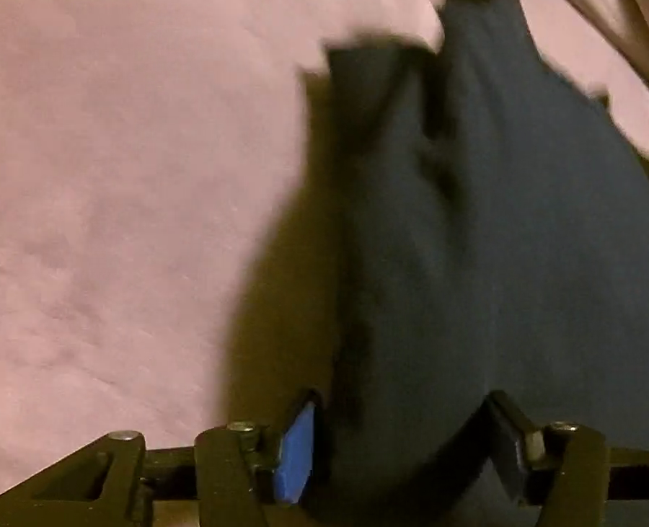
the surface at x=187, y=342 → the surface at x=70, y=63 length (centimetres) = 12.9
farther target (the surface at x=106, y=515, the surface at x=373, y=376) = surface at x=373, y=376
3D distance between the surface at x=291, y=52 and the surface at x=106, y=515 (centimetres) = 25.9
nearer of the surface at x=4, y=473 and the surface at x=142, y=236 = surface at x=4, y=473
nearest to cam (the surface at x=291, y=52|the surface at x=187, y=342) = surface at x=187, y=342
